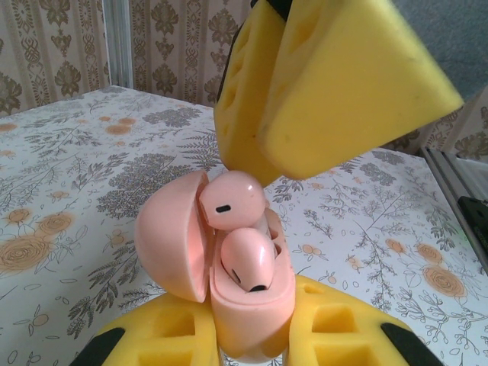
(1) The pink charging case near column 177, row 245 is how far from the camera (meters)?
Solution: 0.060 m, roughly.
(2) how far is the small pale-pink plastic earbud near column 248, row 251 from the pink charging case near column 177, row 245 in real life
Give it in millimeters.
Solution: I get 15 mm.
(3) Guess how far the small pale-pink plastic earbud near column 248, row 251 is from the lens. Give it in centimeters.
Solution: Depth: 6.4 cm.
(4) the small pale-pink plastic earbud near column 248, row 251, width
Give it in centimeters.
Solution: About 1.2 cm.
